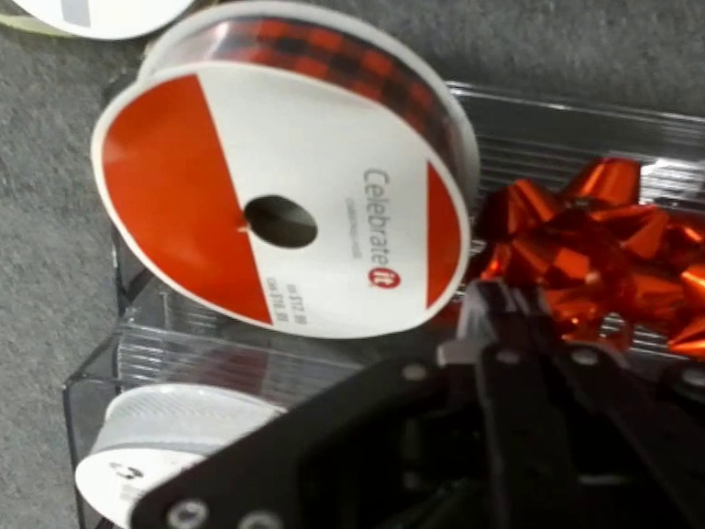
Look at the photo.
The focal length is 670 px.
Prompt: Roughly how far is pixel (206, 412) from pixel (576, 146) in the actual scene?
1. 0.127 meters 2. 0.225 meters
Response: 1

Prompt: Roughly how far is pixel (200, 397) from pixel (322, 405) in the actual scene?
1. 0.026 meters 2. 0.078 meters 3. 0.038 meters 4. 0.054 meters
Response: 2

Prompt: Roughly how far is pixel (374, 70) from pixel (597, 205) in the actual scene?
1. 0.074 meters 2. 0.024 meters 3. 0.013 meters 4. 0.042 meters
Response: 1

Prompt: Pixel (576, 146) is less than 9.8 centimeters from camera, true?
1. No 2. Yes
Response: 1

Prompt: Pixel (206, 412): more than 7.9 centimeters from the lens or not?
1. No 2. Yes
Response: 2

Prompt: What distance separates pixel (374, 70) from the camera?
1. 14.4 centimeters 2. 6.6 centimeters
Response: 1

